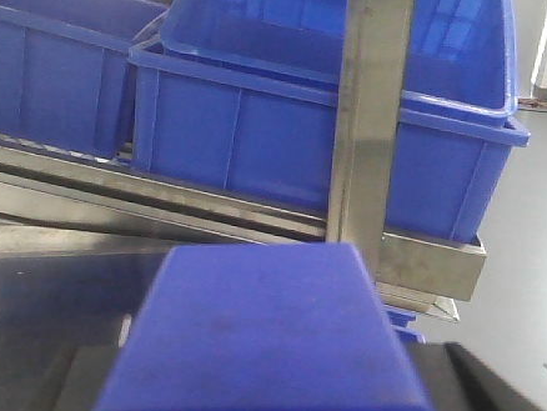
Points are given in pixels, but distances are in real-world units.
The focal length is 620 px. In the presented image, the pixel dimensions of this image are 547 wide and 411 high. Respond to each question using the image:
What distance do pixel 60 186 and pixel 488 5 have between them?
66.2 centimetres

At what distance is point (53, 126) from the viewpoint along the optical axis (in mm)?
814

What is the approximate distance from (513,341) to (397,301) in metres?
1.175

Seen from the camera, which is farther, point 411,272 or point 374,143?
point 411,272

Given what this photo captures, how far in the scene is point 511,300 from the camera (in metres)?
2.002

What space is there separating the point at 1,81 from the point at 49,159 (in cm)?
12.9

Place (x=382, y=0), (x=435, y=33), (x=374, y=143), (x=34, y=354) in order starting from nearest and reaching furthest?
1. (x=34, y=354)
2. (x=382, y=0)
3. (x=374, y=143)
4. (x=435, y=33)

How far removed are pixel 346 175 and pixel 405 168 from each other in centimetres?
9.5

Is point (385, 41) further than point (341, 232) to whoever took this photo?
No

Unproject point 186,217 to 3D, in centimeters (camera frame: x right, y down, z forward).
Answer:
(-10.6, 1.5, 74.8)

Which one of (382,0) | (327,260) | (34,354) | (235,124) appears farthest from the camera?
(235,124)

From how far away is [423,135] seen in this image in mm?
719

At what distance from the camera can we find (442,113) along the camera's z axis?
0.711 metres

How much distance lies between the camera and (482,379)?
9.6cm

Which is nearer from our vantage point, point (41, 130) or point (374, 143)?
point (374, 143)

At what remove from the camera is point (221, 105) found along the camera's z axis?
0.734m

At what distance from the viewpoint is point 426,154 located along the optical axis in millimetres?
727

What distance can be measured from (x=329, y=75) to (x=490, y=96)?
0.226 metres

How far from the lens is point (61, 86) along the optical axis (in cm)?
79.4

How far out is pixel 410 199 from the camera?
751 mm

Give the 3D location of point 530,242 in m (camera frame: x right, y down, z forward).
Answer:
(0.977, 0.144, 2.392)

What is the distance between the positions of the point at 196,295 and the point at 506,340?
1866mm

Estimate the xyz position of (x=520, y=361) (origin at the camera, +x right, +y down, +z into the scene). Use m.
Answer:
(0.671, 0.427, 1.704)
